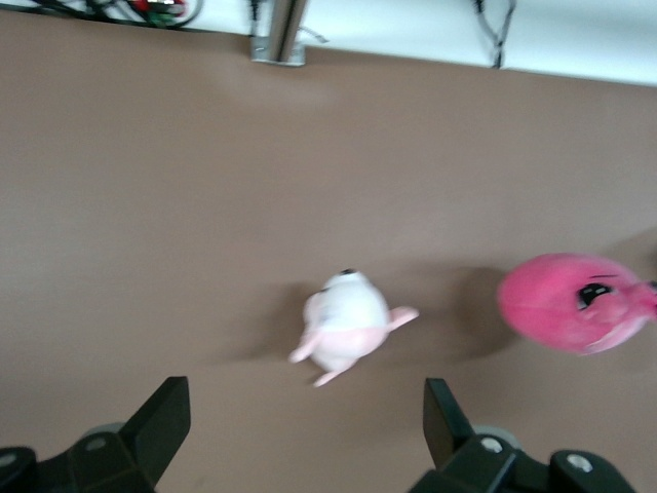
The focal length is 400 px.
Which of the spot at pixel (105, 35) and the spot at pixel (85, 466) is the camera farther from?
the spot at pixel (105, 35)
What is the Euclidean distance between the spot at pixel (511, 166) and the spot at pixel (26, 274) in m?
about 0.806 m
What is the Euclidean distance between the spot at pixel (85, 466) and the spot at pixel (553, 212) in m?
about 0.836 m
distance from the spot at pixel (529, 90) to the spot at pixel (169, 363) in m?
about 0.802 m
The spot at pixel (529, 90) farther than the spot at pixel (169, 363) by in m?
about 0.187 m
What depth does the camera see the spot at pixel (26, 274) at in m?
about 0.539 m
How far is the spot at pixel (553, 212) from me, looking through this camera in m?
about 0.762 m
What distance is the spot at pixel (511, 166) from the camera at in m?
about 0.744 m
